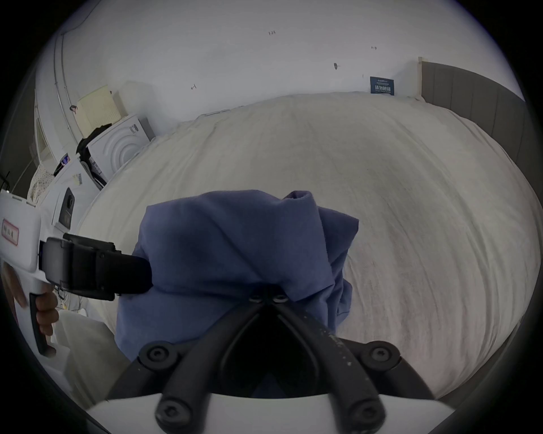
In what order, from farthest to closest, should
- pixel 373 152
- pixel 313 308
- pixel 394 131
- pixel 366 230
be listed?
pixel 394 131 > pixel 373 152 > pixel 366 230 > pixel 313 308

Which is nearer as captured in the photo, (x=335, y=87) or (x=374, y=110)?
(x=374, y=110)

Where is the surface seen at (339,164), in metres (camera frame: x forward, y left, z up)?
(0.202, -0.093, 0.074)

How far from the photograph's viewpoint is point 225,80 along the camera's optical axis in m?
0.80

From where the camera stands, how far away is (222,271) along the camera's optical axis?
109 mm

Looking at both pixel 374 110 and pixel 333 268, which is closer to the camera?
pixel 333 268

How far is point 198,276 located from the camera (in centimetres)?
11.2

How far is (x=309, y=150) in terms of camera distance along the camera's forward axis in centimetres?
23.8

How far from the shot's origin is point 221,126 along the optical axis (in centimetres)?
47.9

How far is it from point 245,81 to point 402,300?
1225 mm

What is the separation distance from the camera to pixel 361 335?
0.08 metres

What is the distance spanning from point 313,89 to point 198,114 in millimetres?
859

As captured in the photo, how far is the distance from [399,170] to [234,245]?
22.7cm

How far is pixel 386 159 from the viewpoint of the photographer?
0.19m

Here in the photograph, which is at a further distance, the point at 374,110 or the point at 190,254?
the point at 374,110

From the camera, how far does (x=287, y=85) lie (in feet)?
2.59

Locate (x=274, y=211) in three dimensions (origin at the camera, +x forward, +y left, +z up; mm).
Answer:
(96, -2, 4)

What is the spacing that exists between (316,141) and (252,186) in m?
0.14

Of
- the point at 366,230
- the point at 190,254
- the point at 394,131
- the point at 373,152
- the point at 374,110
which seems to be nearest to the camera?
the point at 190,254

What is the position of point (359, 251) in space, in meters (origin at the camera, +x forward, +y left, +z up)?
(0.124, -0.076, -0.030)

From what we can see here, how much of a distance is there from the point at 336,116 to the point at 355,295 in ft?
1.29

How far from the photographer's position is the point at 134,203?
280 millimetres

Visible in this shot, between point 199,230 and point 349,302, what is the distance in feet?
0.41
